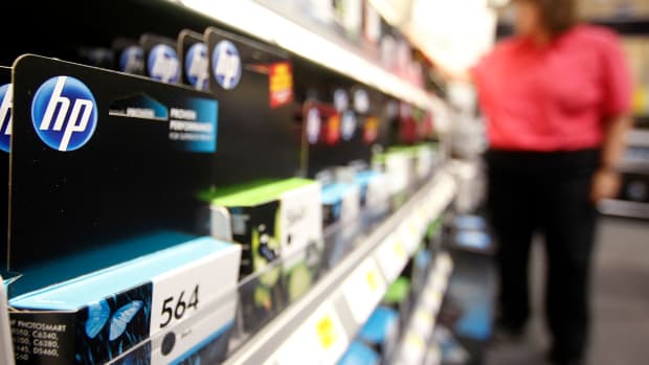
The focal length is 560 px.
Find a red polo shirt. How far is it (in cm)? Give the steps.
Pixel: (554, 90)
Endpoints: (483, 111), (627, 69)
Size in the image = √((627 − 483)² + (111 − 69)²) = 150 px
Physical size ≈ 56.9 cm
Distance = focal length × physical size ÷ size in the image = 560 × 56.9 ÷ 150 = 212.4 cm
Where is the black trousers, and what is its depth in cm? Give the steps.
Pixel: (562, 229)
Endpoints: (535, 154), (560, 355)
Size in the image = √((560 − 535)² + (355 − 154)²) = 203 px
Physical size ≈ 81.5 cm
Distance = focal length × physical size ÷ size in the image = 560 × 81.5 ÷ 203 = 224.8 cm
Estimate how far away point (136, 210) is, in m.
0.804
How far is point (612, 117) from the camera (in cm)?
212.3
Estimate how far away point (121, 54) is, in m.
0.937
